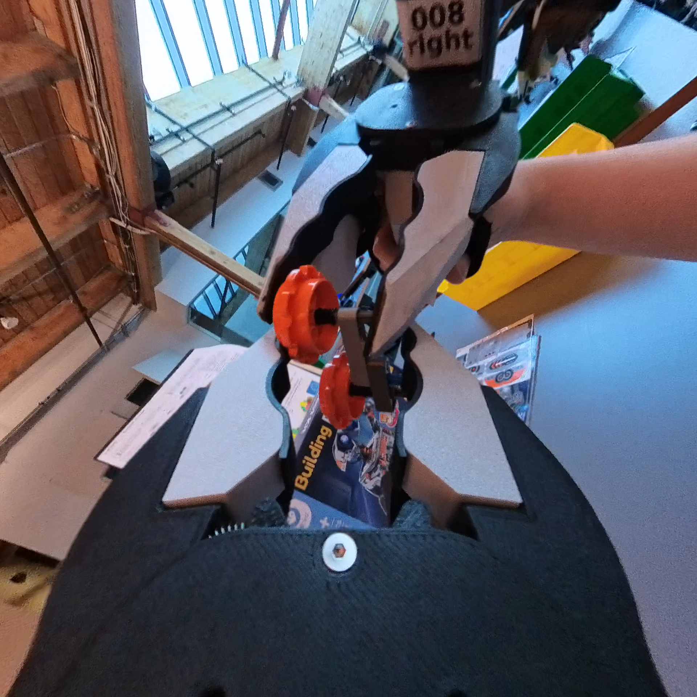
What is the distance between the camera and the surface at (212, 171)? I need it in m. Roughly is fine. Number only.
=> 4.82
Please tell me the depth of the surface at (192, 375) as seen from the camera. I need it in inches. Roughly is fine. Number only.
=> 24
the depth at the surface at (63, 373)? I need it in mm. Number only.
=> 3689
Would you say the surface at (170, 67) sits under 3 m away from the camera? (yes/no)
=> no
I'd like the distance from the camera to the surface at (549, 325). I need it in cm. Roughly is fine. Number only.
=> 44
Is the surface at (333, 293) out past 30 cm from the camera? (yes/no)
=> no
